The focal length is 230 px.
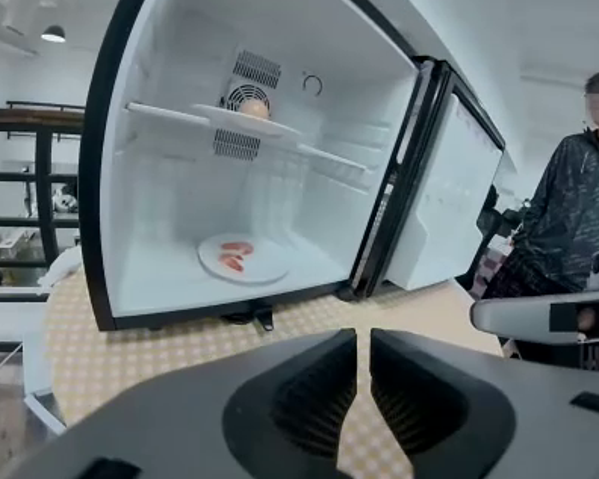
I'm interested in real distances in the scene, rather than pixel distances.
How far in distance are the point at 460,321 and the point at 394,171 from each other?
397 millimetres

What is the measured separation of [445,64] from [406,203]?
257 millimetres

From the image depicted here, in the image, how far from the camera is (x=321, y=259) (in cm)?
48.5

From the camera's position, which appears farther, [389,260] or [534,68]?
[534,68]

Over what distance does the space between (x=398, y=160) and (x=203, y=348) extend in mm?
420

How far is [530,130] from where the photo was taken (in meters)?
2.974

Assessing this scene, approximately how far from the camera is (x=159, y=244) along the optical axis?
38.8cm

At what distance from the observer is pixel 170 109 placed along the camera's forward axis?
34.4 cm

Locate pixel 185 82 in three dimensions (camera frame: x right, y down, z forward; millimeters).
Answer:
(-206, -253, 332)

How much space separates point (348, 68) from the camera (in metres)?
0.370

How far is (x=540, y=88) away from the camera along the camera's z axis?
198.1cm

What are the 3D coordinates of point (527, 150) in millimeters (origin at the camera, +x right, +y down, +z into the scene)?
(4804, -1882, 3119)

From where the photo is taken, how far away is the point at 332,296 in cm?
46.9

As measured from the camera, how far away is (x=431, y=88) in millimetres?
287

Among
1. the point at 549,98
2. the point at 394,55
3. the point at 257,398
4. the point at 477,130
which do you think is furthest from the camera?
the point at 549,98

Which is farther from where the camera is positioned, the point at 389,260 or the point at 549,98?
the point at 549,98

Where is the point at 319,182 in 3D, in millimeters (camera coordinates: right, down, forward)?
(43, -129, 503)

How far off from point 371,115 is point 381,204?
174mm

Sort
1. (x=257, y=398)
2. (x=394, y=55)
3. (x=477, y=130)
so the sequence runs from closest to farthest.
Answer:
1. (x=257, y=398)
2. (x=394, y=55)
3. (x=477, y=130)

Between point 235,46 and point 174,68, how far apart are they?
0.112 meters

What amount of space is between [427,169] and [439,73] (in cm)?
17.3

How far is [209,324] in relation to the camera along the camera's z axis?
349mm
